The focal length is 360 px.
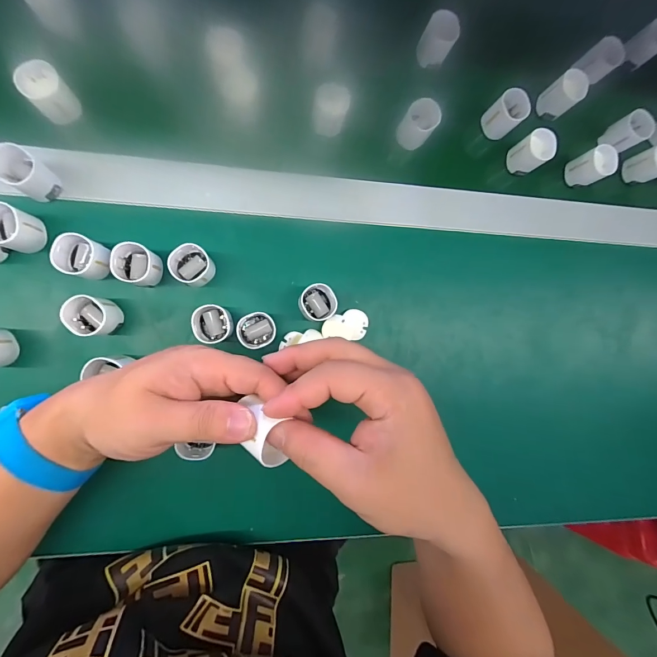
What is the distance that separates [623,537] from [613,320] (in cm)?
68.7

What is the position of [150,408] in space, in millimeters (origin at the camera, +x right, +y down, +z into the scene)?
(-97, 43, 193)

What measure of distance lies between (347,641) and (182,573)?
1.20 m

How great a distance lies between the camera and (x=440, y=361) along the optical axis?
1.150 ft

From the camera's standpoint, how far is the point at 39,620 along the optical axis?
344 mm

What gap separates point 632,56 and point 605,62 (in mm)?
52

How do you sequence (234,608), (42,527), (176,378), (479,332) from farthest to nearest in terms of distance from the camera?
(479,332), (234,608), (42,527), (176,378)

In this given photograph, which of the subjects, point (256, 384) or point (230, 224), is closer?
point (256, 384)

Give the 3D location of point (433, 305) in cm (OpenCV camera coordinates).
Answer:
(10.6, -2.3, 36.0)

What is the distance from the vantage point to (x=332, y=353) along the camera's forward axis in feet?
0.70

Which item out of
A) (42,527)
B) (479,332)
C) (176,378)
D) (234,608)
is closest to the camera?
(176,378)

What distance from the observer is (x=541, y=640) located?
26.7 cm

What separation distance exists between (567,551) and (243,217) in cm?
169.5

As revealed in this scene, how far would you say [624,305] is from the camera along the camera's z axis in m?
0.37

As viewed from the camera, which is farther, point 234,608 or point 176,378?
point 234,608

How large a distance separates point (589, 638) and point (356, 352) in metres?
1.17

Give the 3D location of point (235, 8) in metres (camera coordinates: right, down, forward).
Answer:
(-0.219, -0.753, 0.837)

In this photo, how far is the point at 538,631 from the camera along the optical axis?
26.7 cm

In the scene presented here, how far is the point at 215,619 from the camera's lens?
0.26 meters

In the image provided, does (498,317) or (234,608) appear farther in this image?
(498,317)

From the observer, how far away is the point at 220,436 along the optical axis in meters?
0.20

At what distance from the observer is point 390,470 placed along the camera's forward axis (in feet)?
0.58

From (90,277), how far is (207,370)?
16.8cm
